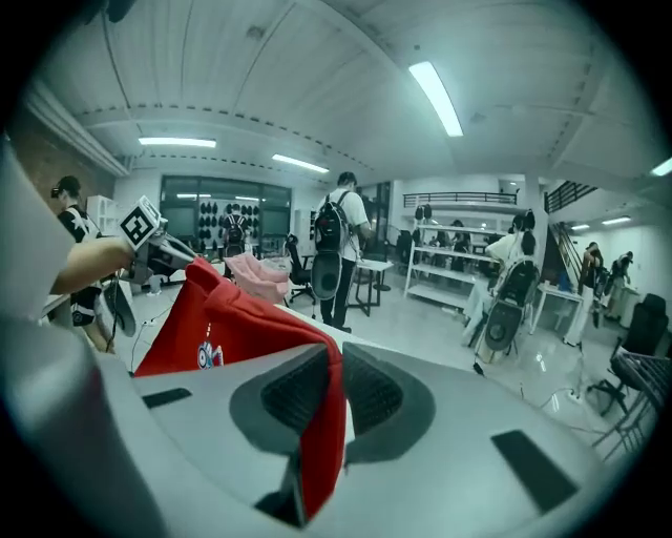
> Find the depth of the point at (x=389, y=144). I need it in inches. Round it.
About 93 in
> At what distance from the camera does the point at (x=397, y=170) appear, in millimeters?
About 3360 mm
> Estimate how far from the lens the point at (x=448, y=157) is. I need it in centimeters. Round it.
About 227 cm
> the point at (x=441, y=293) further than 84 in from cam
Yes
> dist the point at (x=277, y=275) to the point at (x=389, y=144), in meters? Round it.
About 2.94 m
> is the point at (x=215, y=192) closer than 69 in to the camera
No
